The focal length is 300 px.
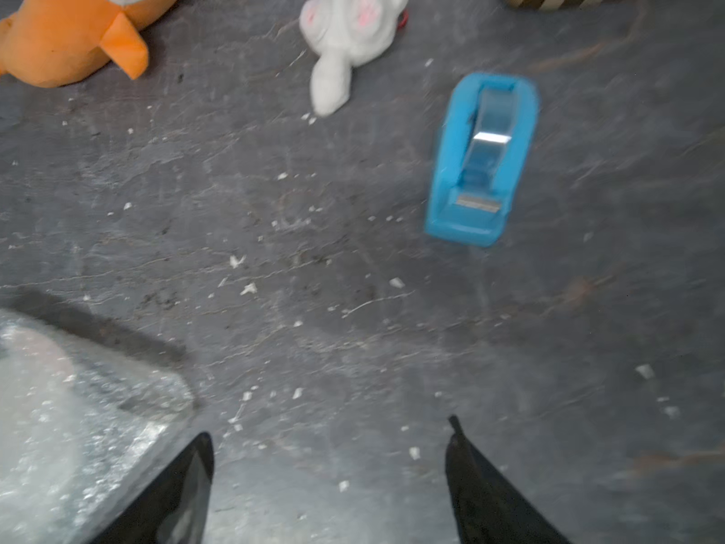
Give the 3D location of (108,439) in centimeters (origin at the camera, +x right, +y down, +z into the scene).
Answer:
(-18.4, 11.3, 20.4)

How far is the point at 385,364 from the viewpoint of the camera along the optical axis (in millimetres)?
213

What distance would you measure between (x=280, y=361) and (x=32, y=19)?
317mm

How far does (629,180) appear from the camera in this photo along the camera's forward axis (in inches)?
9.26

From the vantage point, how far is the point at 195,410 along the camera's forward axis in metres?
0.209

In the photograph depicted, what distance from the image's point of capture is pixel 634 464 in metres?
0.199

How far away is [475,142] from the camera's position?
19.5cm

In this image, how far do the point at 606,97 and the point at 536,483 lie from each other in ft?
0.866

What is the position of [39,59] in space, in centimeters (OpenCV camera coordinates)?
(-27.1, -16.6, 23.2)

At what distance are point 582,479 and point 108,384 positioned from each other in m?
0.326

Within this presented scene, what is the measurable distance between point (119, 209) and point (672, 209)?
1.382 feet

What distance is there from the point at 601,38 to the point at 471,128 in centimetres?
15.9

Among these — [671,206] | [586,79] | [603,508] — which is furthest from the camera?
[586,79]

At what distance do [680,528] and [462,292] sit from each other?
172mm

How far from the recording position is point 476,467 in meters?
0.077

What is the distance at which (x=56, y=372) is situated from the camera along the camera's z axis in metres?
0.214

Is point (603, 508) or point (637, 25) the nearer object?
point (603, 508)

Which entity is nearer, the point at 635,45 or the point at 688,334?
the point at 688,334

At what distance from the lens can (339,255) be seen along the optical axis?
9.05 inches

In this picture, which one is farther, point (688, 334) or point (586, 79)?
point (586, 79)

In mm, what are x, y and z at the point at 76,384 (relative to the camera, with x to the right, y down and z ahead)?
(-217, 80, 213)

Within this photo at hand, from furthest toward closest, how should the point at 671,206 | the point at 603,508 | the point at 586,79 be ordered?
the point at 586,79
the point at 671,206
the point at 603,508

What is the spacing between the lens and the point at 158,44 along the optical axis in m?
0.277
